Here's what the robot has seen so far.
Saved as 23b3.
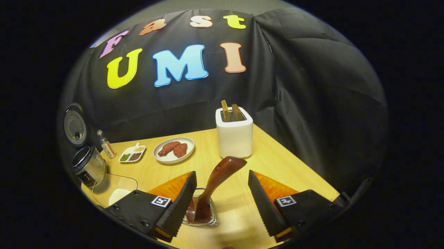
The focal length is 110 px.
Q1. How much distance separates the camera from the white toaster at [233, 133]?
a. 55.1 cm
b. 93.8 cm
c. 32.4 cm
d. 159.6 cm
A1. c

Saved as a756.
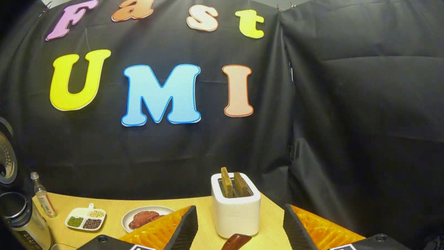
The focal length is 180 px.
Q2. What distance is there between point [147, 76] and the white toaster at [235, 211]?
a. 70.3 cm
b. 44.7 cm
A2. a

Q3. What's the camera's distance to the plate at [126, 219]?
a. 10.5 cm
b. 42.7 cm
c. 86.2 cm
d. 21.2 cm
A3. b

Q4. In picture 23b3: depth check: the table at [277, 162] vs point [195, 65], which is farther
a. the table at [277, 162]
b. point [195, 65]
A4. b

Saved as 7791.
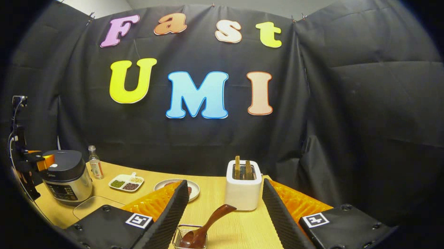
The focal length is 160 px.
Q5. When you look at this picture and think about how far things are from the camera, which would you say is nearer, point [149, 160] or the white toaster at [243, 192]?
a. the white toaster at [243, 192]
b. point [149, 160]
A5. a

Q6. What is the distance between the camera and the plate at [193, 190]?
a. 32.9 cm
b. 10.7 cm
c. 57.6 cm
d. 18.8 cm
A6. c

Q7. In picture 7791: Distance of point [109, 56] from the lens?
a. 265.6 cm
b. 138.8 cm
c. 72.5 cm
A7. c

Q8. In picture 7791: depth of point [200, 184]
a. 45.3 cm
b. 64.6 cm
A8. b

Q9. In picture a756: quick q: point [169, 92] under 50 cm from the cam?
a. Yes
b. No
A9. b

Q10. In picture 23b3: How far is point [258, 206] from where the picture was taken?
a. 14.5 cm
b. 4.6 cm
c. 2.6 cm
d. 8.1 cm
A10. d

